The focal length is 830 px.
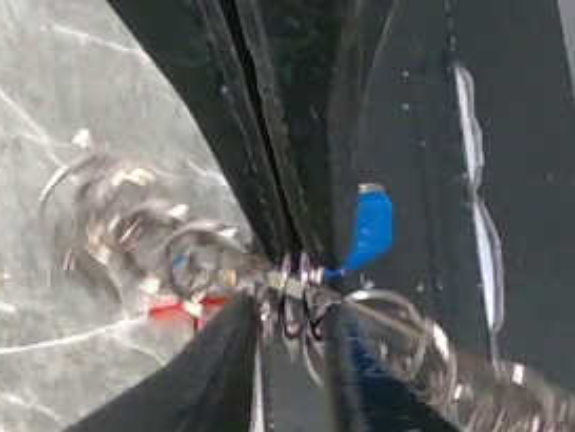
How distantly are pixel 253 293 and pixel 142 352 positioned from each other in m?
0.21

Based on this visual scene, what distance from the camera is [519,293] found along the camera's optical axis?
351 mm

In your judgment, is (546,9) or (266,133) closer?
(266,133)

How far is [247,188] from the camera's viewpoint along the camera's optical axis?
125 mm

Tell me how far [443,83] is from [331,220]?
0.26m

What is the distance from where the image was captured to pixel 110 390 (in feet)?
0.33

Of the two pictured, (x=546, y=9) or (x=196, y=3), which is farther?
(x=546, y=9)

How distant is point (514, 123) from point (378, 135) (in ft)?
0.20

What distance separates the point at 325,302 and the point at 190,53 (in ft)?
0.20

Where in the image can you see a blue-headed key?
(371,226)

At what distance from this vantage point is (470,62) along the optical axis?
0.38 meters

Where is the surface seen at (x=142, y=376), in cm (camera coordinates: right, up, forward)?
(-1.9, -2.1, 10.7)

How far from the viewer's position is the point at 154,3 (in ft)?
0.32

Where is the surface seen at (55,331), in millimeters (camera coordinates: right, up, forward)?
(-99, -50, 357)

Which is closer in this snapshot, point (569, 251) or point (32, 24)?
point (569, 251)

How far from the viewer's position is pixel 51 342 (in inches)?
14.01

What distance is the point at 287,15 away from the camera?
0.305 ft

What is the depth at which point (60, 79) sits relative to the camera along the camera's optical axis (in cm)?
38.4
